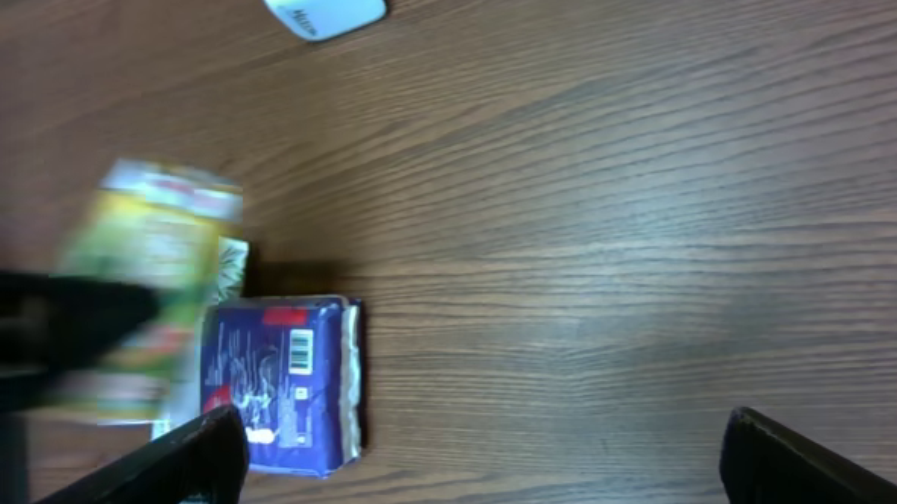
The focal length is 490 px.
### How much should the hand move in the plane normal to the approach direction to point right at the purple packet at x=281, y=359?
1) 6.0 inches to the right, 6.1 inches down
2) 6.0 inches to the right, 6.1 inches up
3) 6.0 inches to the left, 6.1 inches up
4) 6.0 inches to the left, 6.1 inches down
4

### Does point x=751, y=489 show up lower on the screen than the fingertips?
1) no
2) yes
2

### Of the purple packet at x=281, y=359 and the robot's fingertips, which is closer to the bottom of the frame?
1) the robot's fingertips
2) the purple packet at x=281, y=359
1

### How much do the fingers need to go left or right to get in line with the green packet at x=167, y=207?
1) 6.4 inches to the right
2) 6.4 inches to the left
2

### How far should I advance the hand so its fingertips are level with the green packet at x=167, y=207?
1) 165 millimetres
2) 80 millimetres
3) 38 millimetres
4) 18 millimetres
1

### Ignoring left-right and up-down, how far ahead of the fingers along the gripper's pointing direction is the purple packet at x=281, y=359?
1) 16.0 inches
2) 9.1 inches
2

